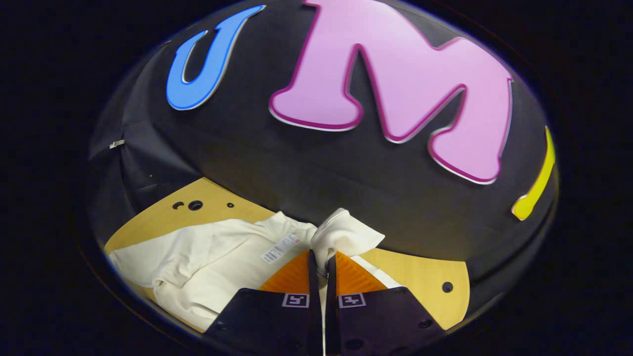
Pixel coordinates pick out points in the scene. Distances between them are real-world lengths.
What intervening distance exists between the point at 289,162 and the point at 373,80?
195 millimetres

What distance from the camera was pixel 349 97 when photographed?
156mm

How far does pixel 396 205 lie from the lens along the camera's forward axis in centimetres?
25.3

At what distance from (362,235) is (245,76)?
29.5 cm

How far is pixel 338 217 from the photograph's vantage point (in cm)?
16.4

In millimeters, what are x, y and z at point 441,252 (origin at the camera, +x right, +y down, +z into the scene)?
(357, 231, 307)

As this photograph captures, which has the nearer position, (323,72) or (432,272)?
(323,72)

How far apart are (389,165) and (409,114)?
88 millimetres

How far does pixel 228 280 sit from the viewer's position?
222 millimetres

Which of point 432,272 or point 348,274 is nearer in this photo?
point 348,274

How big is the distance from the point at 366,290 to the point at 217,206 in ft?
1.600

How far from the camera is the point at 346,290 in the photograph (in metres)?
0.070

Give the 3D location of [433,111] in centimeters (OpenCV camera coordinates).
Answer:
(13.5, -9.3, 12.9)

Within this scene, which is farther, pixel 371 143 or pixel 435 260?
pixel 435 260

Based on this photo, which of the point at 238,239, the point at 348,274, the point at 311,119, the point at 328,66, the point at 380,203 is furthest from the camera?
the point at 238,239

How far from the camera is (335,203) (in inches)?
11.94

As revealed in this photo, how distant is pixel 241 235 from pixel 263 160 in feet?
0.718

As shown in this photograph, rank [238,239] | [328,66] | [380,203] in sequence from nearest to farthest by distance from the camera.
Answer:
[328,66], [380,203], [238,239]

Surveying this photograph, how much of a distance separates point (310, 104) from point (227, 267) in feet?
1.222

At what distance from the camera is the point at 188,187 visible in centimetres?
45.7

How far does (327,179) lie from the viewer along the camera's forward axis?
0.264 metres

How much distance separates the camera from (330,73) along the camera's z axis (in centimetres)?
14.2

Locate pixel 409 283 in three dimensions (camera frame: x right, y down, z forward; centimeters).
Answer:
(23.5, 29.5, 27.3)
